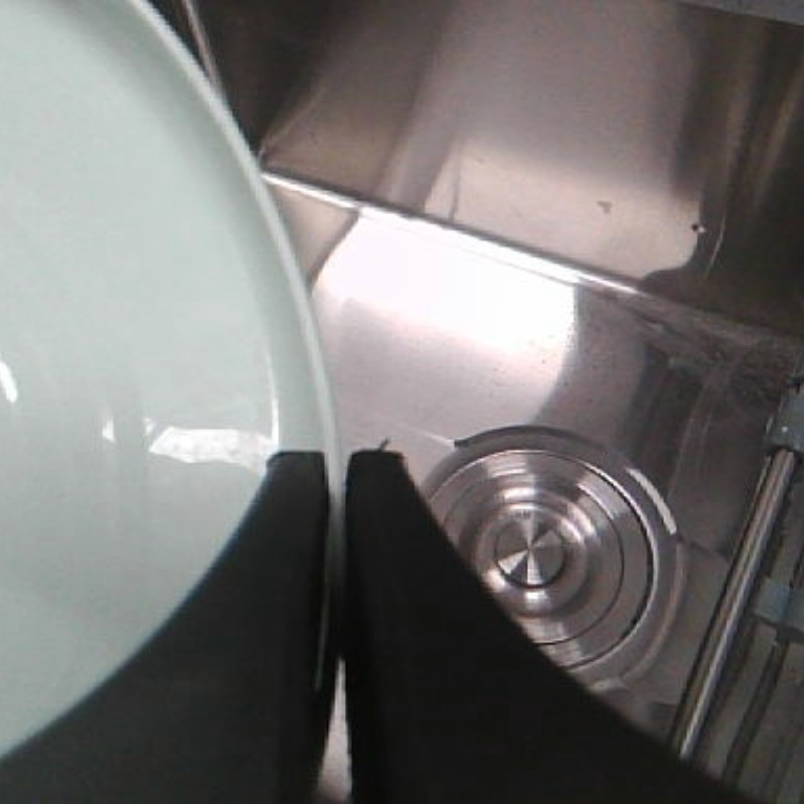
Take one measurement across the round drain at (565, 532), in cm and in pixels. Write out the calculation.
Actual span ≈ 13.0 cm
Endpoints: (480, 433), (662, 644)
Span in the image = sqrt((662 - 480)^2 + (644 - 433)^2) = 279 px
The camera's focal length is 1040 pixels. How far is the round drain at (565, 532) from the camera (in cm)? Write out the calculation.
Depth = focal length * actual span / span in the image = 1040 * 13.0 / 279 = 48.5 cm
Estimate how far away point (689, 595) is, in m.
0.47
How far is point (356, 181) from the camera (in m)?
0.64
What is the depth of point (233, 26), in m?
0.59
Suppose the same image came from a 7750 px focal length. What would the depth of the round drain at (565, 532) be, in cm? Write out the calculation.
Depth = focal length * actual span / span in the image = 7750 * 13.0 / 279 = 361.1 cm
